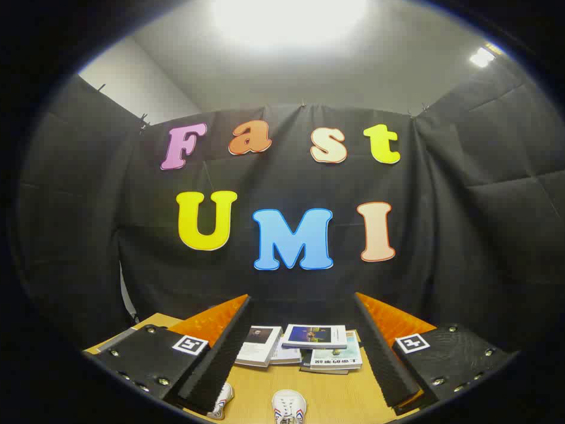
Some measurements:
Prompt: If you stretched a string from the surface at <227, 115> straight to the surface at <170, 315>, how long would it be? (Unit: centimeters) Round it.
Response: 138 cm.

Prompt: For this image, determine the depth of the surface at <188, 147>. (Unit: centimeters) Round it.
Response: 101 cm.

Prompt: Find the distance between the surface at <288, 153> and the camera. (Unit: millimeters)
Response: 964 mm.

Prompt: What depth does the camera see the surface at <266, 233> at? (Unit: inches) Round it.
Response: 34 in.

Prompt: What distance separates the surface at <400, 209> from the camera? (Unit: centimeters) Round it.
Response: 89 cm.

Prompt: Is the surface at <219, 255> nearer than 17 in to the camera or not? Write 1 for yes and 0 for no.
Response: 0

